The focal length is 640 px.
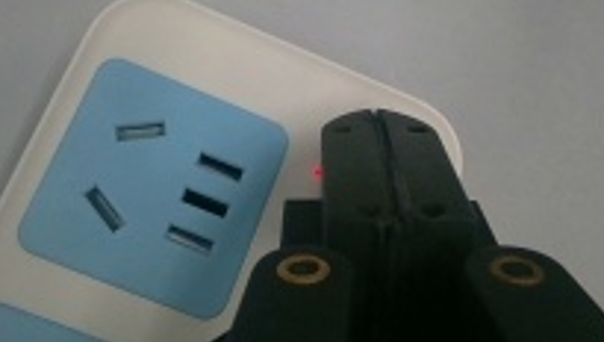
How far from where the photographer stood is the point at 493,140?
0.147 meters

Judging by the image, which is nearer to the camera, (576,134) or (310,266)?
(310,266)

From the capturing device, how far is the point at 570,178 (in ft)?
0.486

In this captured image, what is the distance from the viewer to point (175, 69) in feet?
0.355

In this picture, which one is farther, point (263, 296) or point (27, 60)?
point (27, 60)

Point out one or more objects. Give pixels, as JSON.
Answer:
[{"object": "tiny red light", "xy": [319, 172]}]

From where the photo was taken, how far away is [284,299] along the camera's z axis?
66 millimetres

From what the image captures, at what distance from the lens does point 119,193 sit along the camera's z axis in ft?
0.340

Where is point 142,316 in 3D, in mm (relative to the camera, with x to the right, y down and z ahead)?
(-25, 22, 102)

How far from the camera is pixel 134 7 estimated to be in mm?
109

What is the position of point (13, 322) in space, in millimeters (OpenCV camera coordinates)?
(-43, 23, 99)

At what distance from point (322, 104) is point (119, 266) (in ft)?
0.140

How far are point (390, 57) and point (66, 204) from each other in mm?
79

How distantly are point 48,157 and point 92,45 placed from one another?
0.020 m

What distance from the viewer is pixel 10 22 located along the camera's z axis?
0.134 metres

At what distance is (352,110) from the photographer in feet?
0.363

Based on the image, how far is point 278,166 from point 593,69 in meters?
0.091

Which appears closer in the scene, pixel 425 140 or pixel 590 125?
pixel 425 140
